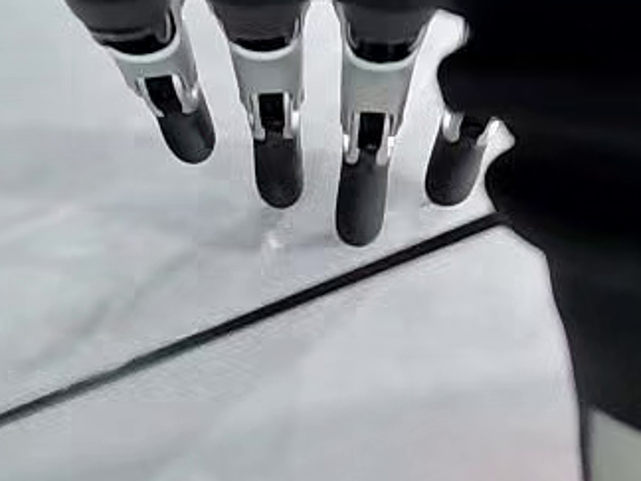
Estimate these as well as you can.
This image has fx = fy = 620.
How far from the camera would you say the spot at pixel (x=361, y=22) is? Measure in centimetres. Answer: ~11.8 cm
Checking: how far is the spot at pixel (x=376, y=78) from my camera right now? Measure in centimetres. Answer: ~14.0 cm
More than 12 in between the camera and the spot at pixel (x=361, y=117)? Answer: No
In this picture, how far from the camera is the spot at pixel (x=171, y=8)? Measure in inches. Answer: ~4.9 in
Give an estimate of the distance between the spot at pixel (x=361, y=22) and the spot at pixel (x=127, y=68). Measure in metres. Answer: ~0.053 m
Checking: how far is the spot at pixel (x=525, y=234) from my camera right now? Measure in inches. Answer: ~3.1 in
